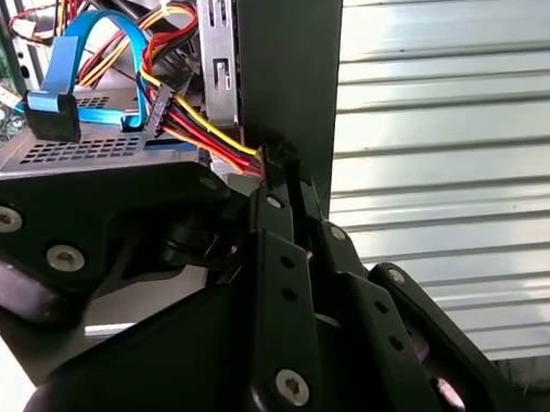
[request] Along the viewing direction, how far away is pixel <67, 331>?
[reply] 7.0 centimeters
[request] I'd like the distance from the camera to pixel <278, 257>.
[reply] 9.5 centimeters
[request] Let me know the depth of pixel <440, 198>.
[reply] 41.2 centimeters
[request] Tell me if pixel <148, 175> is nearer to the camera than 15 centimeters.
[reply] yep
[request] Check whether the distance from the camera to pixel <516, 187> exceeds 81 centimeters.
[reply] nope
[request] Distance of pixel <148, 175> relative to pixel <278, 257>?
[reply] 3.7 centimeters
